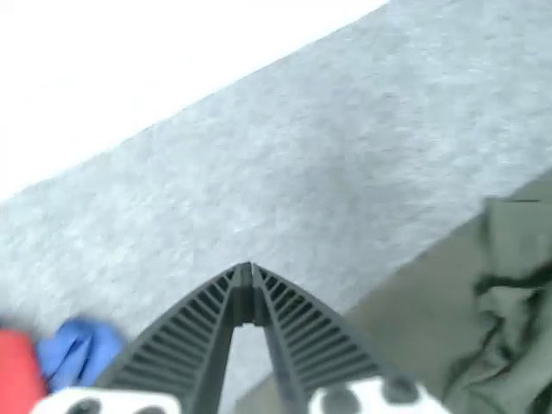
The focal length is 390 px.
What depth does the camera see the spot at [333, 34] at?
Approximately 39.4 centimetres
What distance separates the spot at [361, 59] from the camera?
Approximately 37.6 centimetres
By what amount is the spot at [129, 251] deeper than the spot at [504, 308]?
Approximately 6.4 centimetres
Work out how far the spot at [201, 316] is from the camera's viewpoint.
Approximately 10.0 centimetres
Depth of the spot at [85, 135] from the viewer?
Approximately 37.6 centimetres
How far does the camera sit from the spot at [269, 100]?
Approximately 37.8 centimetres
